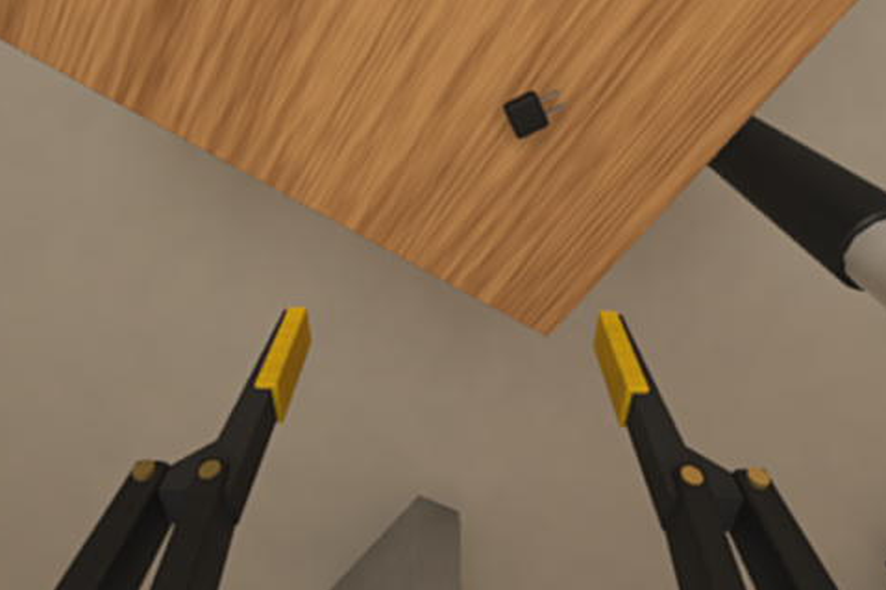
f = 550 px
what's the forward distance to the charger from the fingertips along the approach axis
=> That'd be 29.1 cm.
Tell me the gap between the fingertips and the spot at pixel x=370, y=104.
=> It measures 31.5 cm.
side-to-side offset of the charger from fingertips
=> My estimate is 5.9 cm right.
